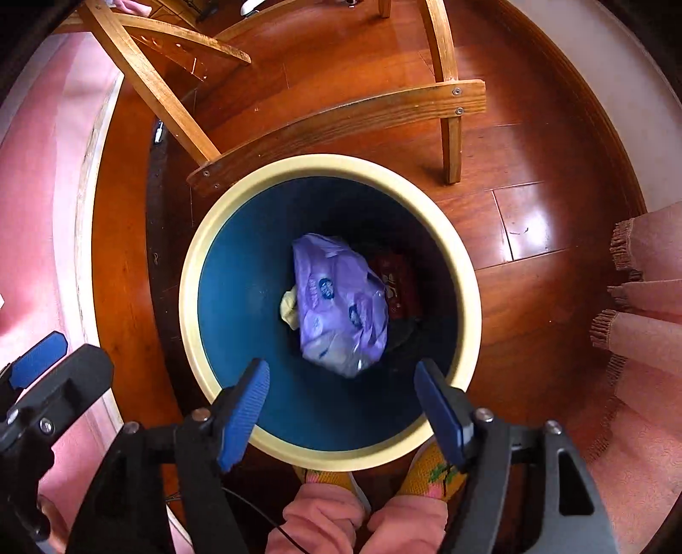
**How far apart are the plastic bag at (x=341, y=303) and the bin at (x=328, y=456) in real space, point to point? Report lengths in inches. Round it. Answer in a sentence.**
A straight line from the plastic bag at (x=341, y=303) to the bin at (x=328, y=456) would be 6in long.

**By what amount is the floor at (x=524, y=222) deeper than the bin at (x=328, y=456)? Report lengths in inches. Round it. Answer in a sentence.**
The additional distance from the camera to the floor at (x=524, y=222), beyond the bin at (x=328, y=456), is 6in.

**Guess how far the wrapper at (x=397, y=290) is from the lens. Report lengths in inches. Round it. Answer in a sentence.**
The camera is separated from the wrapper at (x=397, y=290) by 14in.

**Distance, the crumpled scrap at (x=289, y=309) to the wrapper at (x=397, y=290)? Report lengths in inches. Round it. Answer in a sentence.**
The 3D distance between the crumpled scrap at (x=289, y=309) and the wrapper at (x=397, y=290) comes to 6in.

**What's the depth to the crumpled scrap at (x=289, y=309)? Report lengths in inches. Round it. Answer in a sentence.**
The z-distance from the camera to the crumpled scrap at (x=289, y=309) is 13in.

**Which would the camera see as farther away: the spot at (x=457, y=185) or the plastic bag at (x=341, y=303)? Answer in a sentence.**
Of the spot at (x=457, y=185) and the plastic bag at (x=341, y=303), the one with the larger depth is the spot at (x=457, y=185).

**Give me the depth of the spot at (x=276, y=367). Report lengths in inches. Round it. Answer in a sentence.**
The distance from the camera to the spot at (x=276, y=367) is 12in.

